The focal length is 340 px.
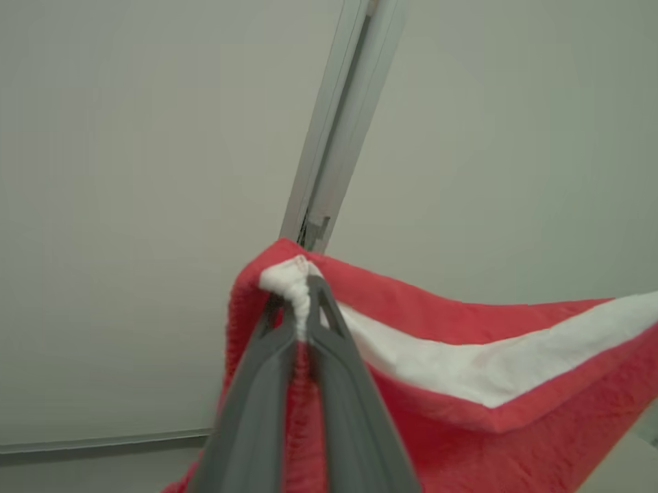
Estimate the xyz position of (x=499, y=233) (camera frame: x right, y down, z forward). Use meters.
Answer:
(0.291, -0.023, 0.591)

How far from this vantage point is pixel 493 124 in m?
0.493

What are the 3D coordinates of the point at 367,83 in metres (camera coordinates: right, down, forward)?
(0.045, -0.194, 0.409)

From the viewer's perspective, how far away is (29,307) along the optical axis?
1.214ft

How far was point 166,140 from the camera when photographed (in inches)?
14.11

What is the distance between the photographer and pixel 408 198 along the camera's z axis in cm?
49.8

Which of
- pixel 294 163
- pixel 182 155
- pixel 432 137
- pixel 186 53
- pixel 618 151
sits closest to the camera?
pixel 186 53

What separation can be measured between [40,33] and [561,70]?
62.9cm

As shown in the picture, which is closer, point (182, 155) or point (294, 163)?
point (182, 155)

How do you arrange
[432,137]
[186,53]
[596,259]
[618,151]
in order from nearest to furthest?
[186,53] < [432,137] < [618,151] < [596,259]

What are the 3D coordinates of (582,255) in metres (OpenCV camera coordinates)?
(0.540, 0.019, 0.734)

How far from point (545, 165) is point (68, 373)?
78.0 centimetres

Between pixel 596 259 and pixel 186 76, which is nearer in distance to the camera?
pixel 186 76

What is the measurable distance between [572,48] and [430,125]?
0.796ft

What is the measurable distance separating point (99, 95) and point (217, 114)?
0.115 metres

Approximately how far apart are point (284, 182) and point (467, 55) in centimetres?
28.2

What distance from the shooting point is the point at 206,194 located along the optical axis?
1.319 ft

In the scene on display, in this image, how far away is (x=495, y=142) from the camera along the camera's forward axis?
506 mm

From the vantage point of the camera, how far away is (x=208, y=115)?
36.5cm

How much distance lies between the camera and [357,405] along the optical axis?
0.209 ft

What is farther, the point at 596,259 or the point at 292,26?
the point at 596,259

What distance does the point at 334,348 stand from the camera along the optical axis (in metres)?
0.076

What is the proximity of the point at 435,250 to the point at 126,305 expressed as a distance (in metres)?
0.462
